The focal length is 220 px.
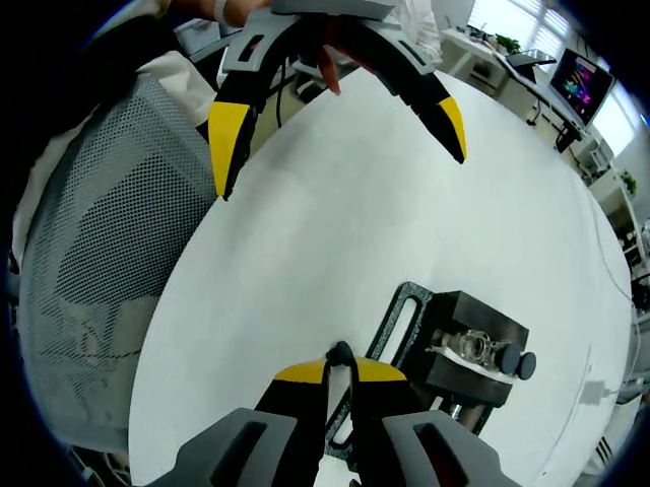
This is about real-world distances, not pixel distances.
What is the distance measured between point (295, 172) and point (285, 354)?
0.158 meters

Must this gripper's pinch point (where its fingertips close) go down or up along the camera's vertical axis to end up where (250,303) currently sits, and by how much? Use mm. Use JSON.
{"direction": "up", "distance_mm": 26}

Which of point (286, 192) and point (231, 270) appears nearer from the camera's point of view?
point (231, 270)

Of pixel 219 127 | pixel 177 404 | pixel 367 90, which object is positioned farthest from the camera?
pixel 367 90

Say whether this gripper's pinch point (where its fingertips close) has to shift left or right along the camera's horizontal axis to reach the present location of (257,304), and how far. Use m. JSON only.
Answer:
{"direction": "left", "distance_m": 0.062}

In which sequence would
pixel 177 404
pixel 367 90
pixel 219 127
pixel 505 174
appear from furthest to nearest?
pixel 367 90 → pixel 505 174 → pixel 177 404 → pixel 219 127

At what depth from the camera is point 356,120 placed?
220 millimetres

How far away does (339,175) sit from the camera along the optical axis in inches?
7.49

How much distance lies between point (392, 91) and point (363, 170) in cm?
8.3

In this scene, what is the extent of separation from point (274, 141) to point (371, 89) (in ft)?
0.588

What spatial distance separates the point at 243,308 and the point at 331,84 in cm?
20.4

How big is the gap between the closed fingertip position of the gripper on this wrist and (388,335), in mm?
40

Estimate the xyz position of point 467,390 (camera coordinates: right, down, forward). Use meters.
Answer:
(0.081, 0.081, 0.094)

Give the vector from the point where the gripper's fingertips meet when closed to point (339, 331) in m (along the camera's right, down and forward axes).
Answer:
(0.000, -0.009, 0.022)

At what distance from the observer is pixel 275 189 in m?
0.184

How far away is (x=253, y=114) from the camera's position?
0.086 metres

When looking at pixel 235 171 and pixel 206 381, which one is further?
pixel 206 381

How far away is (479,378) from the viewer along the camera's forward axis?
0.314 feet

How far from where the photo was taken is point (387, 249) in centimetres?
16.8

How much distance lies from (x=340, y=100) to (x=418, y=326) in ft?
0.923

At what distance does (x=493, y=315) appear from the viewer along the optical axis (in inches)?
4.34

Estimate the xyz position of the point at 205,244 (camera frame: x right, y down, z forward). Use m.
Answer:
(-0.114, -0.012, 0.167)

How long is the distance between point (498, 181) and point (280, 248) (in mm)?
266

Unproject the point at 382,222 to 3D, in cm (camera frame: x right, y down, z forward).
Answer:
(4.0, -2.9, 17.5)

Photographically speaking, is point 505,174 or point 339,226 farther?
point 505,174

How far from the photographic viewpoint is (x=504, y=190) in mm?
197

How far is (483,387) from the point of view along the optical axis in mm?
94
